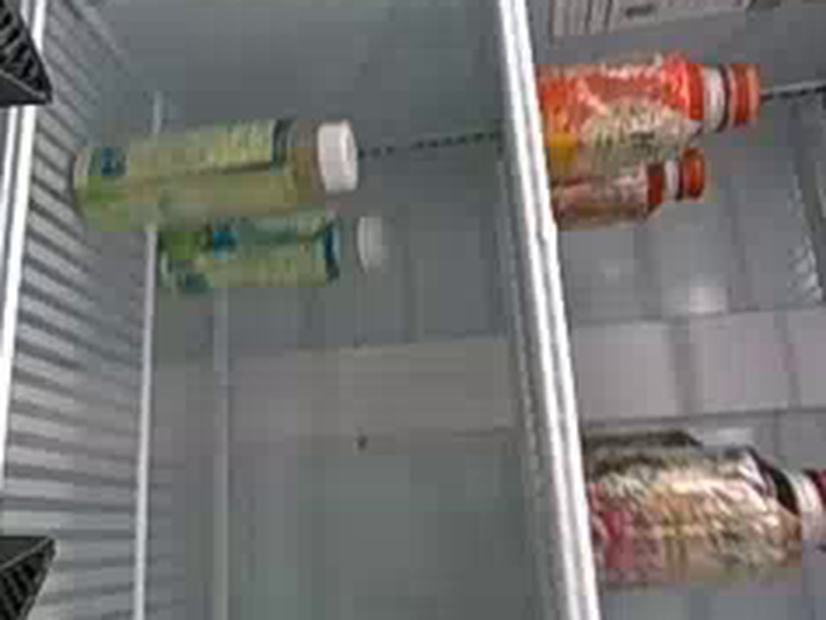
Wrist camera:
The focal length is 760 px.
What's the grasp width for the bottle located at x=236, y=169? A rough figure will do.
=> about 0.06 m
Can u tell how long the bottle located at x=236, y=169 is
A rough figure will do.
=> about 0.18 m
